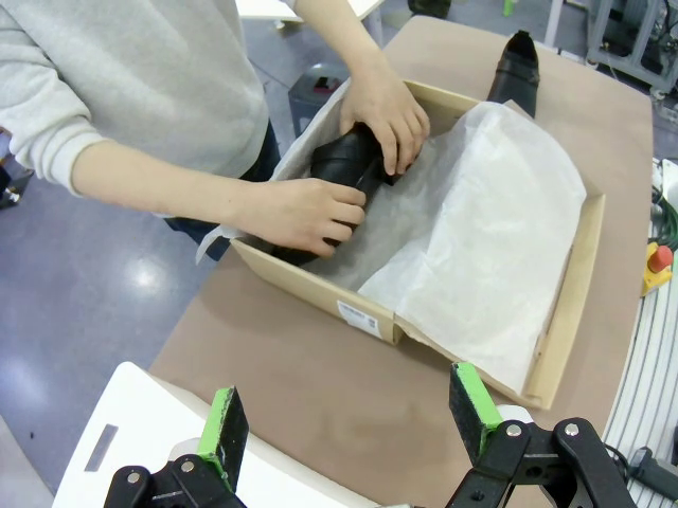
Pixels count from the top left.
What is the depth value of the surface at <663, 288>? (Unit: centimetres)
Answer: About 51.5 centimetres.
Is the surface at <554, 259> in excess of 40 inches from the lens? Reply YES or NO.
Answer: NO.
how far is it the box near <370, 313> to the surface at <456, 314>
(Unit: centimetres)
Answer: About 8.9 centimetres.
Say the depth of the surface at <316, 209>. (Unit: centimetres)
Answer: About 39.4 centimetres.
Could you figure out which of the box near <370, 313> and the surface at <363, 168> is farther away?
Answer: The surface at <363, 168>.
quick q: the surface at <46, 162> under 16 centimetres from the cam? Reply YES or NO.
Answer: NO.
